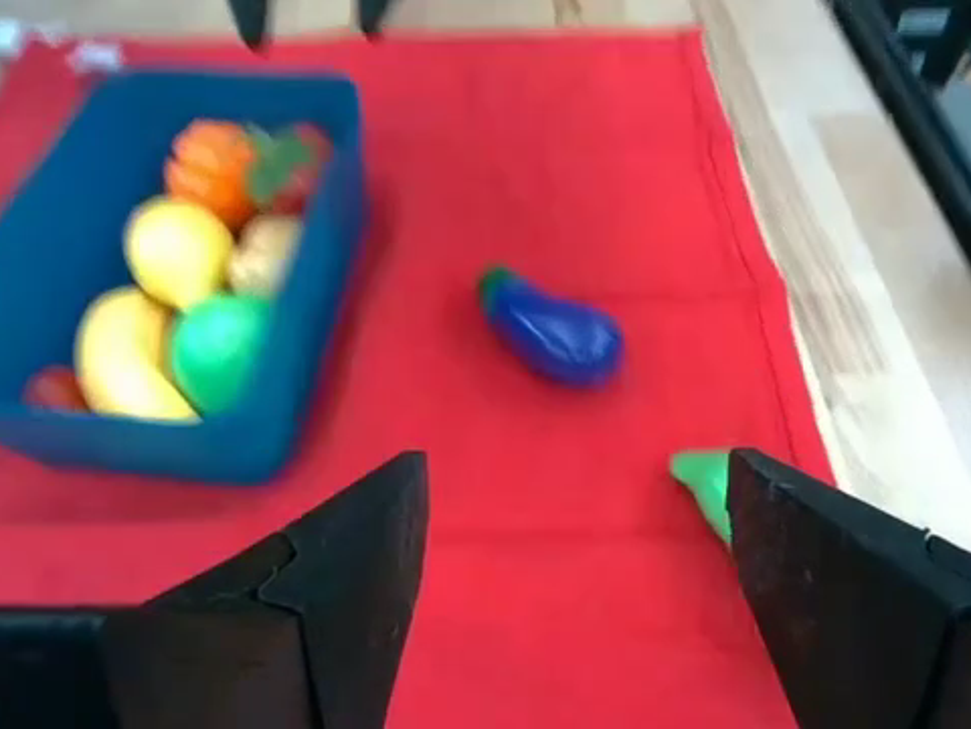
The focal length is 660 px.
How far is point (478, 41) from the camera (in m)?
0.426
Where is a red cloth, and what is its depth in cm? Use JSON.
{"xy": [551, 144], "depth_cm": 36.6}
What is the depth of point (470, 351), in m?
0.285
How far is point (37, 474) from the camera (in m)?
0.258
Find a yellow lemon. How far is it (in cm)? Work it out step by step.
Position in the image: (179, 244)
Edges: (125, 228), (224, 273)
Size in the image = √((224 - 125)² + (273 - 228)²) = 109 px
Real size ≈ 4.6 cm
Distance = focal length · real size / size in the image = 660 · 4.6 / 109 = 27.9 cm
